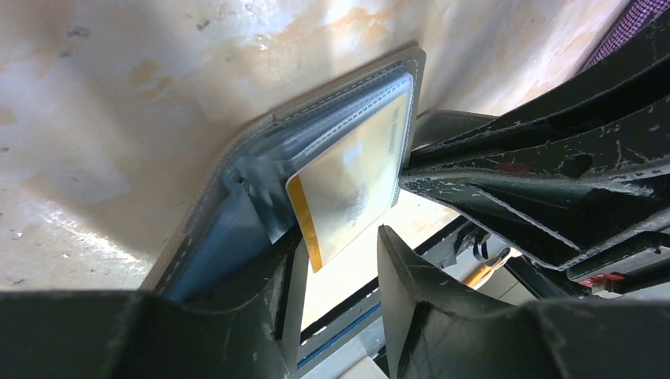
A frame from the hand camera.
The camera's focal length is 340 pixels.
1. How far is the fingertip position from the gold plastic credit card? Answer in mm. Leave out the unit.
30
